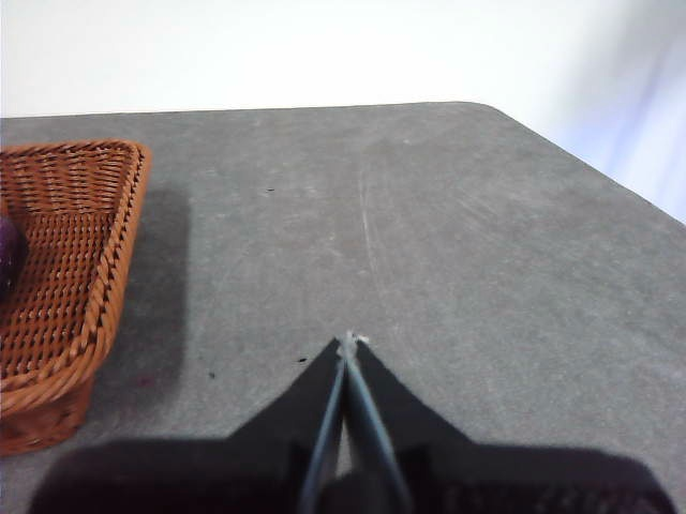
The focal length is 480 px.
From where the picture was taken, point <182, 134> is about 0.626 m away.
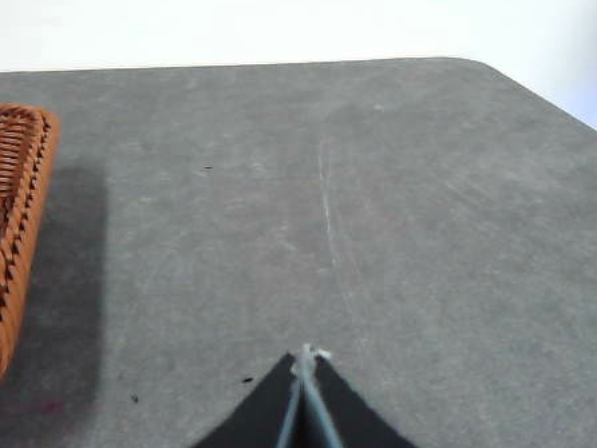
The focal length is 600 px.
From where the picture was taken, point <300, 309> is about 0.347 m away.
